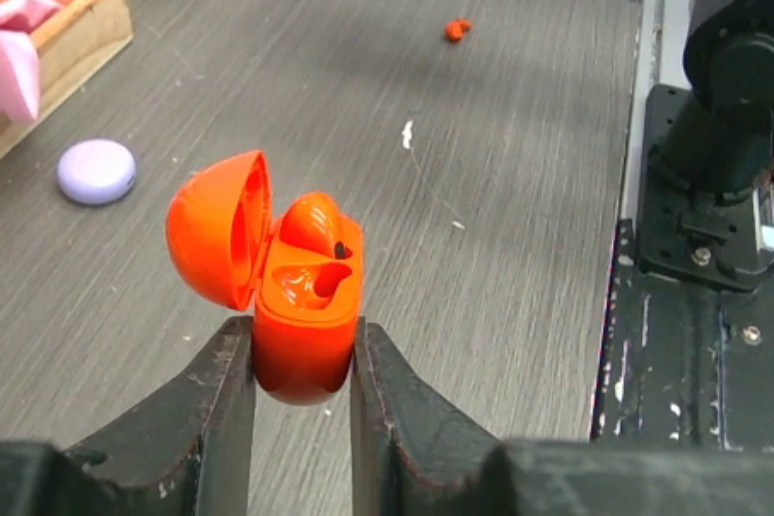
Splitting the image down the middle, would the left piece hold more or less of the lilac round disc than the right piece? more
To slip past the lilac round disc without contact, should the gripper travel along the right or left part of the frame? right
